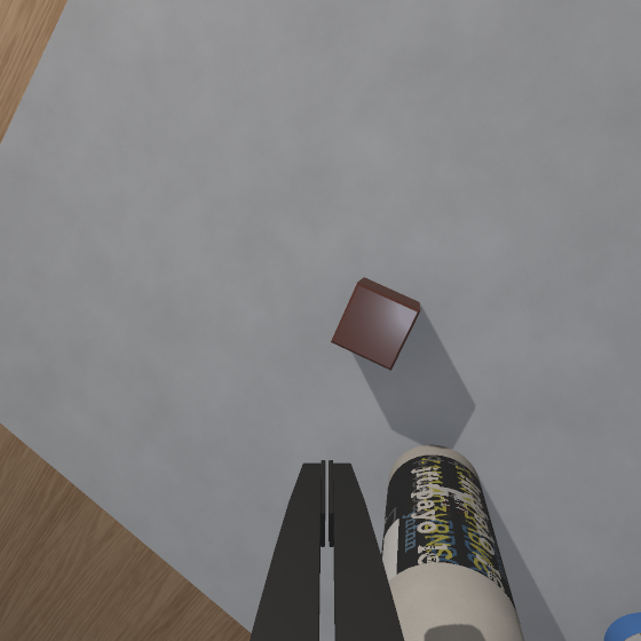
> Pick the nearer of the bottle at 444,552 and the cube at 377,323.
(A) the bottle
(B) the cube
A
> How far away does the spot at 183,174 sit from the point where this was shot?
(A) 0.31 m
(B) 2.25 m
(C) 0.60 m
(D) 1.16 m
A
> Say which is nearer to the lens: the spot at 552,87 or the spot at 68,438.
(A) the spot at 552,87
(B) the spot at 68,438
A
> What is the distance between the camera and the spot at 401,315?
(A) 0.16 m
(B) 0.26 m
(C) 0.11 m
B
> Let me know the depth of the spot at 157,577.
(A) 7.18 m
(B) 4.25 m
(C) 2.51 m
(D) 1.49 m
D
